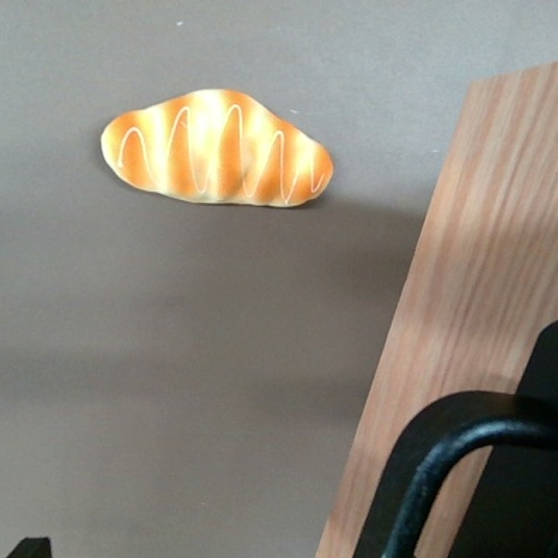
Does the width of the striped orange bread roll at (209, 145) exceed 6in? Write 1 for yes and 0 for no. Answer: 0
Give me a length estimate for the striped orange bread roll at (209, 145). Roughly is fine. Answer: 5in
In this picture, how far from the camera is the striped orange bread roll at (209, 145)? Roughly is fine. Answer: 12in
